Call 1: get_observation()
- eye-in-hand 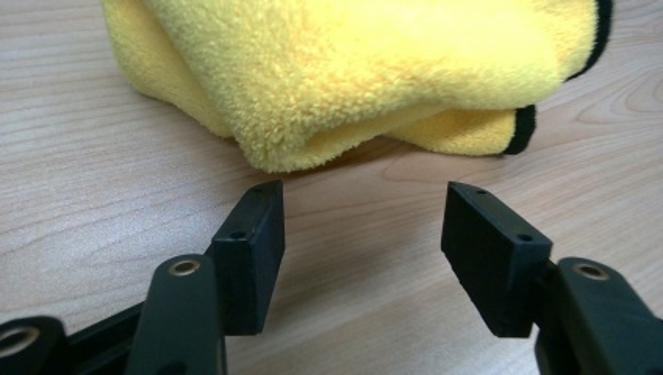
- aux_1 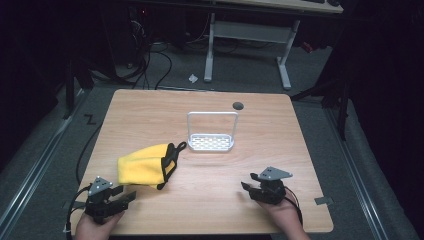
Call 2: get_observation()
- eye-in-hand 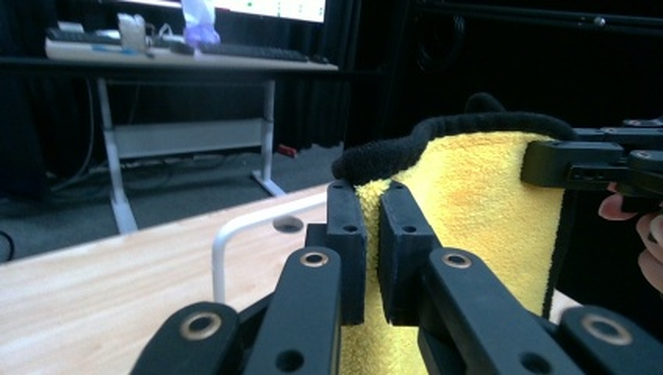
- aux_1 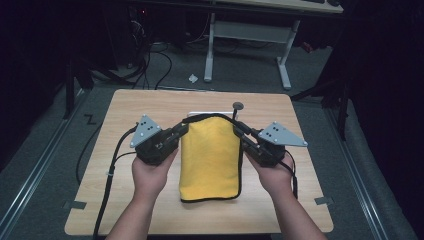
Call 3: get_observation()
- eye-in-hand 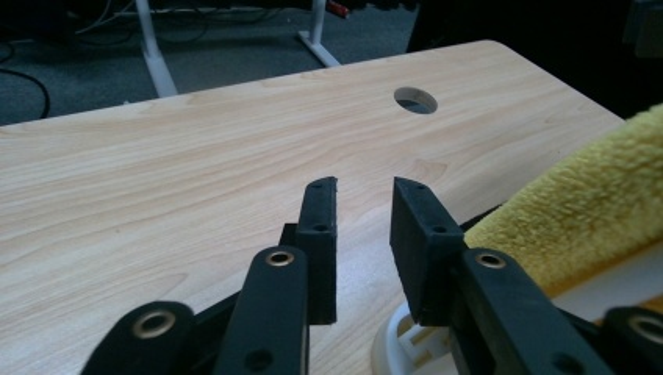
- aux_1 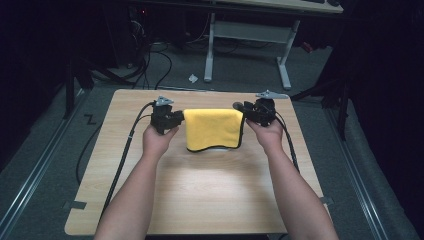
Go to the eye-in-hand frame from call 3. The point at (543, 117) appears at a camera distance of 39.5 cm.
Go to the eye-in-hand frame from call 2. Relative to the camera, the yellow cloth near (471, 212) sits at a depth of 16.7 cm.
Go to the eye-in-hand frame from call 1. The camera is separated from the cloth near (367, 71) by 8.6 cm.
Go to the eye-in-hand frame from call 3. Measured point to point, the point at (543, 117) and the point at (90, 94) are 139.9 cm apart.
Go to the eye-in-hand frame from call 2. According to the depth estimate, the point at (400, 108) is 162.1 cm from the camera.
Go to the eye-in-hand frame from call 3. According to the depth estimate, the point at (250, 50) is 159.1 cm from the camera.
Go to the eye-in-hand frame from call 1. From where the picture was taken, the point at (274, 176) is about 13.4 cm away.
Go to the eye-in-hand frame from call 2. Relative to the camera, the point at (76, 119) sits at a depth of 162.8 cm.
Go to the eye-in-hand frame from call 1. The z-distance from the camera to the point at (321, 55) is 8.3 cm.
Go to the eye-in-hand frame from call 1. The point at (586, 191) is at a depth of 16.2 cm.
